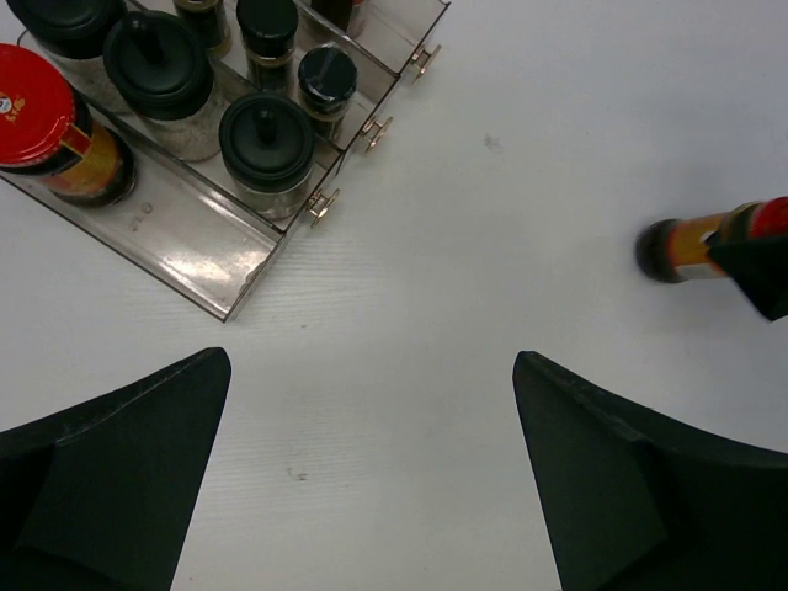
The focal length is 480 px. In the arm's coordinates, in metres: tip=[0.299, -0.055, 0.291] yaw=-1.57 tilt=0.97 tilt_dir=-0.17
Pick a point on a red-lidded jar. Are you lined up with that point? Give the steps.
Red-lidded jar: pixel (53, 144)
Where the gripper would land if lowered vertically: (306, 344)
Error right in the picture ≈ -0.149 m
Error up in the picture ≈ 0.112 m
Picture right, in the arm's axes = (cos(yaw), sin(yaw)) = (cos(-1.57), sin(-1.57)) = (0.001, -1.000)
Picture up, in the arm's axes = (-sin(yaw), cos(yaw)) = (1.000, 0.001)
Move = error right · picture right + error up · picture up = -0.149 · (0.001, -1.000) + 0.112 · (1.000, 0.001) = (0.112, 0.149) m
New position = tip + move = (0.299, -0.055) + (0.112, 0.149) = (0.411, 0.094) m
Distance to move = √(0.112² + 0.149²) = 0.186 m
Lined up (within 0.02 m)? 0.186 ≥ 0.02, so no
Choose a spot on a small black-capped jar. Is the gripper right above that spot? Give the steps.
Small black-capped jar: pixel (266, 136)
Where the gripper would land if lowered vertically: (306, 344)
Error right in the picture ≈ -0.036 m
Error up in the picture ≈ 0.132 m
Picture right, in the arm's axes = (cos(yaw), sin(yaw)) = (cos(-1.57), sin(-1.57)) = (0.001, -1.000)
Picture up, in the arm's axes = (-sin(yaw), cos(yaw)) = (1.000, 0.001)
Move = error right · picture right + error up · picture up = -0.036 · (0.001, -1.000) + 0.132 · (1.000, 0.001) = (0.132, 0.036) m
New position = tip + move = (0.299, -0.055) + (0.132, 0.036) = (0.431, -0.019) m
Distance to move = √(0.132² + 0.036²) = 0.137 m
Lined up (within 0.02 m)? 0.137 ≥ 0.02, so no
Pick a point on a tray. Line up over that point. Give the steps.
Tray: pixel (185, 228)
Where the gripper would land if lowered vertically: (306, 344)
Error right in the picture ≈ -0.102 m
Error up in the picture ≈ 0.097 m
Picture right, in the arm's axes = (cos(yaw), sin(yaw)) = (cos(-1.57), sin(-1.57)) = (0.001, -1.000)
Picture up, in the arm's axes = (-sin(yaw), cos(yaw)) = (1.000, 0.001)
Move = error right · picture right + error up · picture up = -0.102 · (0.001, -1.000) + 0.097 · (1.000, 0.001) = (0.097, 0.102) m
New position = tip + move = (0.299, -0.055) + (0.097, 0.102) = (0.396, 0.047) m
Distance to move = √(0.097² + 0.102²) = 0.141 m
Lined up before moving (within 0.02 m)? 0.141 ≥ 0.02, so no
